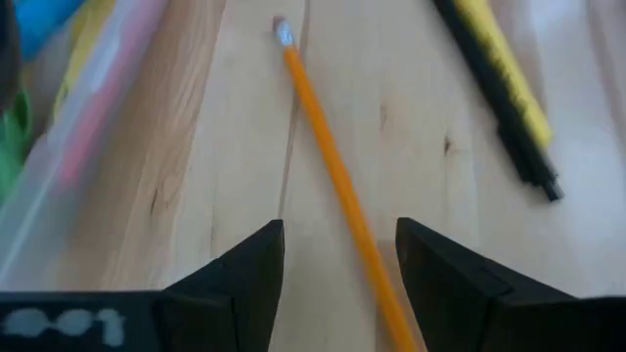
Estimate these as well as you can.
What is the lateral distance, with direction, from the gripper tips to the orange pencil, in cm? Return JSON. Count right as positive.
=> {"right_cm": 0.7}
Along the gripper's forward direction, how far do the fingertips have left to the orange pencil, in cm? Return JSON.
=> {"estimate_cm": 2.7}
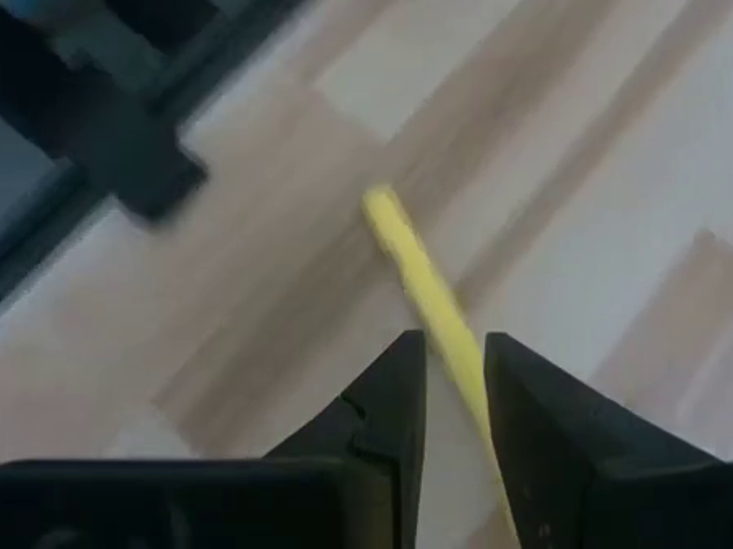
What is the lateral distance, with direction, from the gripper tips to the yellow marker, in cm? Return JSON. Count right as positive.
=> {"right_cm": -0.5}
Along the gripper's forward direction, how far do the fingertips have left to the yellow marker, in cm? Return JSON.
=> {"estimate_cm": 3.5}
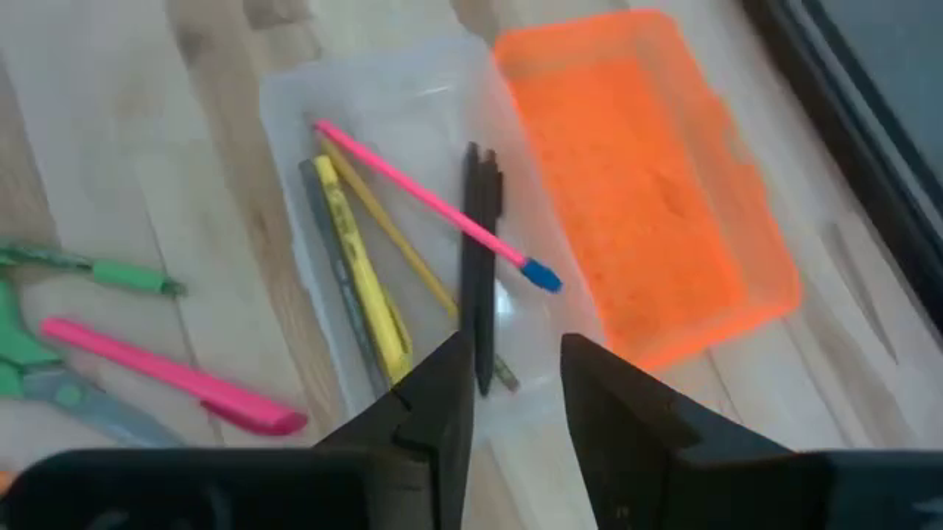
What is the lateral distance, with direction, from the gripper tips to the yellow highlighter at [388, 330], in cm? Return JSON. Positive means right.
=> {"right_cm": -5.5}
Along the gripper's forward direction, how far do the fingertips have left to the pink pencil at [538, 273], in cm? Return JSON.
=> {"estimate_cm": 14.5}
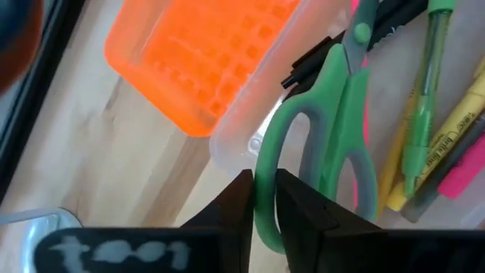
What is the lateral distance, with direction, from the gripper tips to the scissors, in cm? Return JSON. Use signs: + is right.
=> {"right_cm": 3.0}
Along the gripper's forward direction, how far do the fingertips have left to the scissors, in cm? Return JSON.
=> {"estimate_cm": 1.5}
